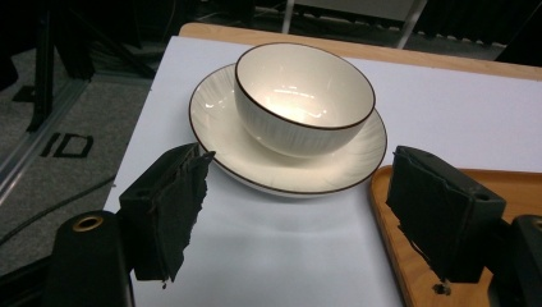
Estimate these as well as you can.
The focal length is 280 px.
### How far is the wooden tray at (518, 186) from where the picture was taken? Answer in mm. Format: JSON
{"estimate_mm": 277}

### How wide is the bowl at (306, 94), so I know how far to open the claw? Answer in mm. Format: JSON
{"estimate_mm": 112}

### The plate at (283, 175) or the bowl at (306, 94), farther from camera? Format: JSON
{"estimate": "bowl"}

### Between the wooden tray at (518, 186) and the plate at (283, 175), what's the distance? Answer in mm. Format: JSON
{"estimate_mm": 243}

